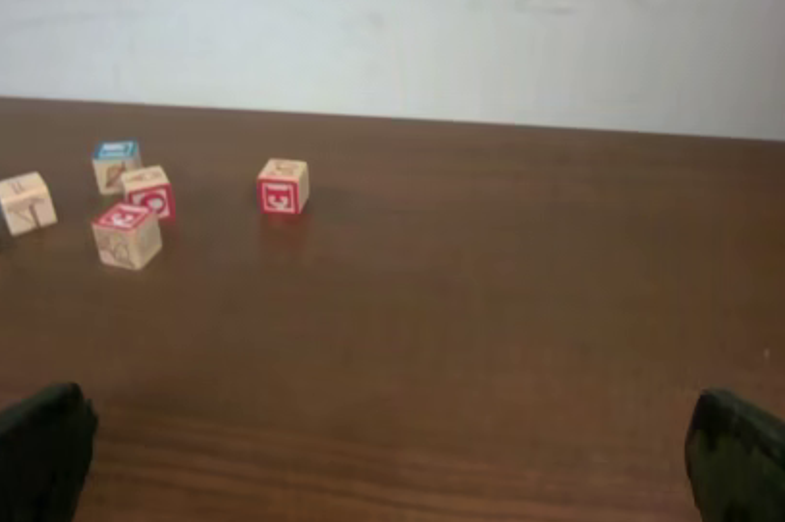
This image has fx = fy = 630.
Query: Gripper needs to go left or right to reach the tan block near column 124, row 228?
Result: left
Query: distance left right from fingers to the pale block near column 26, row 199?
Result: 0.250 m left
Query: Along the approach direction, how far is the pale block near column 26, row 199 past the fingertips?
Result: roughly 0.313 m
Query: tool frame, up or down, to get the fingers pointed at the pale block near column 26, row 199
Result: down
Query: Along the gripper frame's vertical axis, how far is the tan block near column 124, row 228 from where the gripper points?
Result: 0.120 m down
